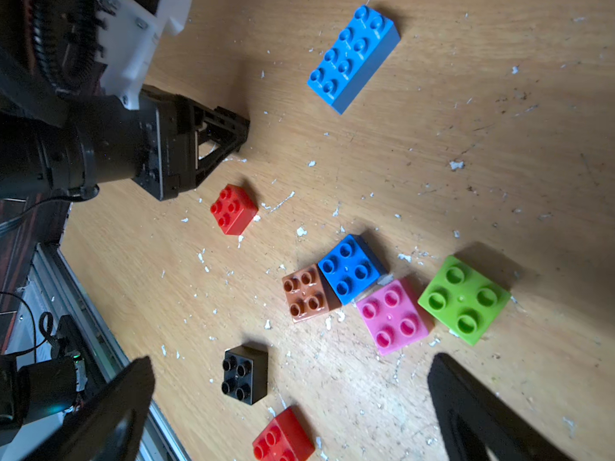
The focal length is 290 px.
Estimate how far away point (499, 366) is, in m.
0.154
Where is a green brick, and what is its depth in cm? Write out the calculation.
Location: (460, 297)
Opposite edges: (445, 324), (481, 274)
Apparent size = sqrt((481 - 445)^2 + (324 - 274)^2) = 62 px
True size ≈ 3.1 cm
Distance = focal length * true size / apparent size = 290 * 3.1 / 62 = 14.5 cm
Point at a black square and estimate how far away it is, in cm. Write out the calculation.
Location: (245, 360)
Opposite edges: (223, 374), (266, 376)
Apparent size = sqrt((266 - 223)^2 + (376 - 374)^2) = 43 px
True size ≈ 3.6 cm
Distance = focal length * true size / apparent size = 290 * 3.6 / 43 = 24.3 cm
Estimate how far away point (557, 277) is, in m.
0.145
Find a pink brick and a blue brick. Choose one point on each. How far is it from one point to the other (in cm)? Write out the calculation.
Pink brick: pixel (397, 321), depth ≈ 16.8 cm
Blue brick: pixel (369, 39), depth ≈ 20.1 cm
Gap across the image ≈ 17.0 cm
Depth gap = 20.1 - 16.8 = 3.3 cm
Total distance = sqrt(gap across the image^2 + depth gap^2) = sqrt(17.0^2 + 3.3^2) = 17.3 cm
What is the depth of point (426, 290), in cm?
16.2
